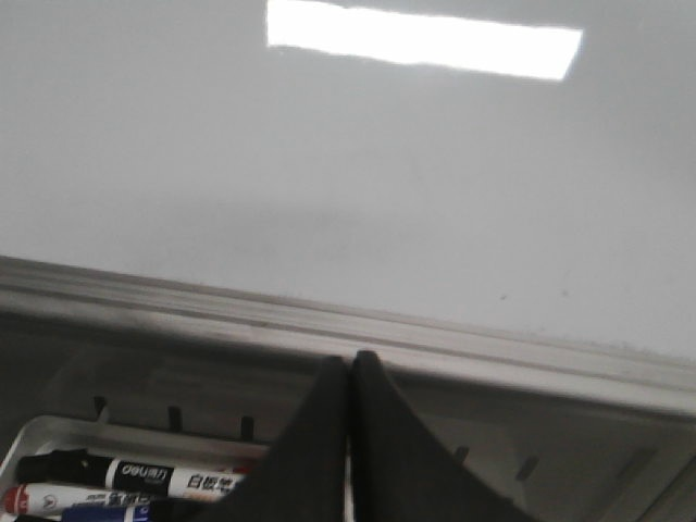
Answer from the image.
How much further along its pointing direction must the tool tip go to reach the level of the marker at pixel <27, 499> (m)? No need to be exact.

0.11 m

Using the camera on the wrist, should the hand be nudged up or down to point right at the marker at pixel <27, 499>?

down

In the photo, does the marker at pixel <27, 499> appear to the left of the hand?

yes

